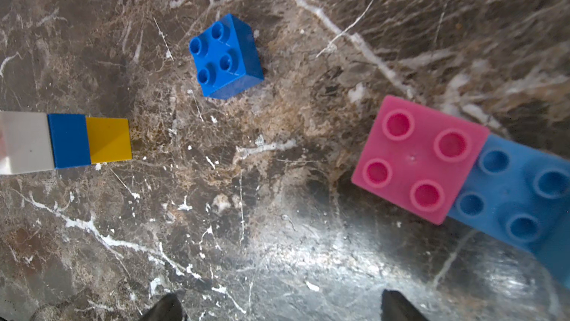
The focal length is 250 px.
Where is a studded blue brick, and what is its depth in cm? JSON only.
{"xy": [229, 71], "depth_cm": 12.9}
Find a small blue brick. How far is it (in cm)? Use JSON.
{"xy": [66, 125], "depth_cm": 16.2}
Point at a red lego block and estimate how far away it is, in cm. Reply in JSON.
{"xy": [421, 150], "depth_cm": 8.2}
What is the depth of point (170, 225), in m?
0.199
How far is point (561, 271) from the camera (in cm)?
7.4
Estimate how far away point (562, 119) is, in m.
0.095
